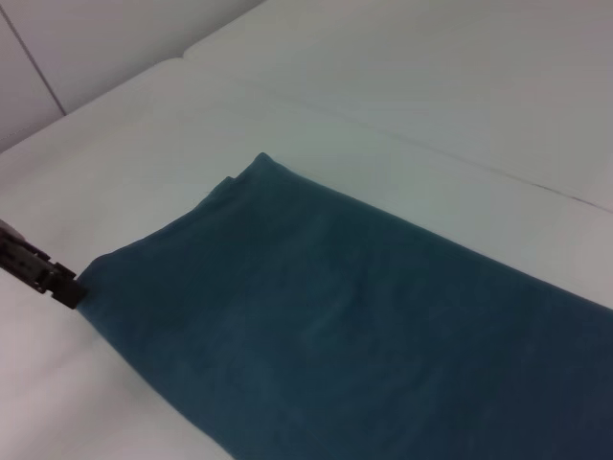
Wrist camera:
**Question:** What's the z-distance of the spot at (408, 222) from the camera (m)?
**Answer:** 0.435 m

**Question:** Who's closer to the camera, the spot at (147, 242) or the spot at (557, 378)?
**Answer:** The spot at (557, 378)

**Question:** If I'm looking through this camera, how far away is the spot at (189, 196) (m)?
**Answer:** 0.542 m

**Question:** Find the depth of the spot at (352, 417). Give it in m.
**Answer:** 0.330 m

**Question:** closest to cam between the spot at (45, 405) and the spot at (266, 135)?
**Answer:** The spot at (45, 405)

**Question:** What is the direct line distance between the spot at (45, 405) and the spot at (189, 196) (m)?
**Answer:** 0.218 m

